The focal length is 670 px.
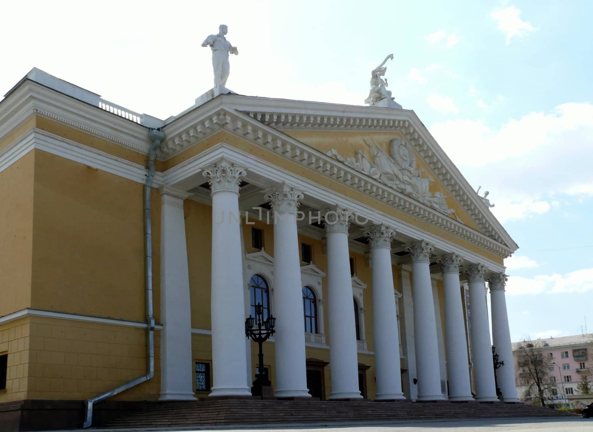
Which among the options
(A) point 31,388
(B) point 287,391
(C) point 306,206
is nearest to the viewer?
(A) point 31,388

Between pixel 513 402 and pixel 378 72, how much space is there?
47.8 ft

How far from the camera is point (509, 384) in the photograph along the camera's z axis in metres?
28.6

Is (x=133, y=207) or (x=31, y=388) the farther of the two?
(x=133, y=207)

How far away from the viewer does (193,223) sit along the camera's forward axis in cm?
1894

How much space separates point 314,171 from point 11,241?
27.4 feet

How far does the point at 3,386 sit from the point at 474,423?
11126 mm

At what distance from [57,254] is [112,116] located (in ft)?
12.8

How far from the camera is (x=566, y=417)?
23.9m

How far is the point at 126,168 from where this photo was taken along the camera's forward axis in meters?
17.4

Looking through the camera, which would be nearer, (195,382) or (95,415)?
(95,415)

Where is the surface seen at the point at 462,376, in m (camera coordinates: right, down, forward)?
(6.23, 6.04, 25.20)

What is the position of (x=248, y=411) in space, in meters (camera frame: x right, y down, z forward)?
(-1.02, 4.15, 14.24)

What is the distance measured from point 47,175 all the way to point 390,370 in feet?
38.2

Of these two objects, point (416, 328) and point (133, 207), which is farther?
point (416, 328)

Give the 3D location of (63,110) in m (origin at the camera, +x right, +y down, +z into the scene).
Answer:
(-5.60, -2.53, 16.12)

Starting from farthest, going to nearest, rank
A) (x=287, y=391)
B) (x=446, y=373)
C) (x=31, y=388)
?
(x=446, y=373)
(x=287, y=391)
(x=31, y=388)

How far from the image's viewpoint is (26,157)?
15.8m

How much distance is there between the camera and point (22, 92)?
15.6 metres

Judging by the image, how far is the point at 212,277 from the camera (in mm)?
16297

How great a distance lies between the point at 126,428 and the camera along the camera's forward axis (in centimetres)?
1399

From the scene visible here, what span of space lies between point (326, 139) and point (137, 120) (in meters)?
5.68

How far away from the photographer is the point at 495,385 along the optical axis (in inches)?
1096
